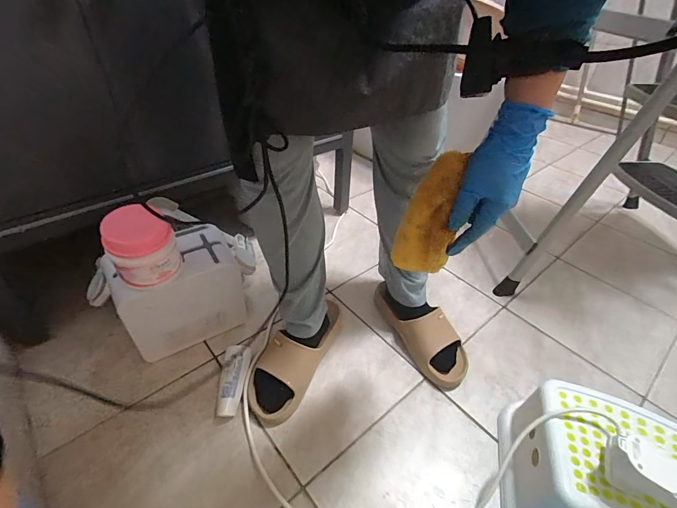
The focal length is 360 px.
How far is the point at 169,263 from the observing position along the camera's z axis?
570 millimetres

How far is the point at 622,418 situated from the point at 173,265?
72.3 centimetres

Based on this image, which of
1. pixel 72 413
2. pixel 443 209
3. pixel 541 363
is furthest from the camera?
pixel 541 363

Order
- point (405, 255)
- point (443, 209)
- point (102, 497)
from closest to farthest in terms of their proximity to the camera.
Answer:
point (443, 209)
point (405, 255)
point (102, 497)

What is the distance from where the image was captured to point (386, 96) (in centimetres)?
44.3

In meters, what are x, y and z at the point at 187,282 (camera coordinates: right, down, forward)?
(-0.265, 0.051, 0.625)

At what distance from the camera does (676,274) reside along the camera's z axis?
995 millimetres

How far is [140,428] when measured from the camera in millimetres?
594

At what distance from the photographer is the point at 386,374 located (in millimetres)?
707

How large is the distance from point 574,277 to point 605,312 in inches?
6.02

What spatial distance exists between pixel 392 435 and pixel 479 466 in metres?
0.148

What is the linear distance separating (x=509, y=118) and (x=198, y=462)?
65.3 cm

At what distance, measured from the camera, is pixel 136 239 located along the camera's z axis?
21.22 inches

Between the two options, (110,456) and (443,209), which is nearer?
(443,209)

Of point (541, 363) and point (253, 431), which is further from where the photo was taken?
point (541, 363)

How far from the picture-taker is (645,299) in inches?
37.54

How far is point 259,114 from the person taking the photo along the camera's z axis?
423 mm

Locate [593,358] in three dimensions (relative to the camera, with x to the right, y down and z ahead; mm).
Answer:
(545, 223, 761)

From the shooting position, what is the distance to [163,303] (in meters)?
0.614

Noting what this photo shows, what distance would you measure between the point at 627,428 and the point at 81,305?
99.6cm

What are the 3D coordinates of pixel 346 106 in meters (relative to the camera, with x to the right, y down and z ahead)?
(0.010, -0.183, 0.442)

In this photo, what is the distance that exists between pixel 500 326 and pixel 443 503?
15.96 inches

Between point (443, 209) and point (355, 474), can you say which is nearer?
point (443, 209)
